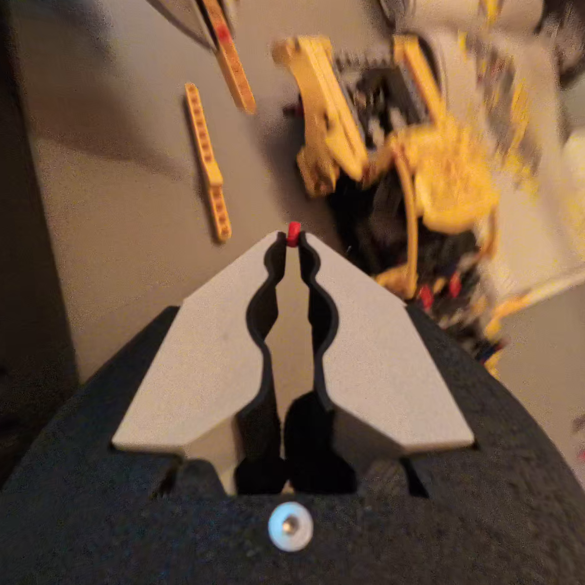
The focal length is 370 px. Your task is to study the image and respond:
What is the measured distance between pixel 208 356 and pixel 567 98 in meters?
0.542

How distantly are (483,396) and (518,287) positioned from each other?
29.4cm

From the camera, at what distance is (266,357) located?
0.082 m

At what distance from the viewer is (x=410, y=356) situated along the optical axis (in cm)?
8.1

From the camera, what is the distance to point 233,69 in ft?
0.568

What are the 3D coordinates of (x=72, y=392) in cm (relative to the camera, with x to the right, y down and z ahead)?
(-9.9, 4.5, 16.9)

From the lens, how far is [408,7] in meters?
0.297

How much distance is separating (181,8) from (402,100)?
17.1cm

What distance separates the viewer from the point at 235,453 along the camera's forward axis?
0.237ft

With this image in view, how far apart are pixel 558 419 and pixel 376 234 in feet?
0.747

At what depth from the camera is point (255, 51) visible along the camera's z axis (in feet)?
0.857

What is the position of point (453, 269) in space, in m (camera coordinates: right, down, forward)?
(0.109, -0.016, 0.245)

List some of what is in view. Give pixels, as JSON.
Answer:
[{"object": "red pin", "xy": [292, 234]}]

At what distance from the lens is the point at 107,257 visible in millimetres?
196

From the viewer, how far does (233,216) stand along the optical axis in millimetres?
229
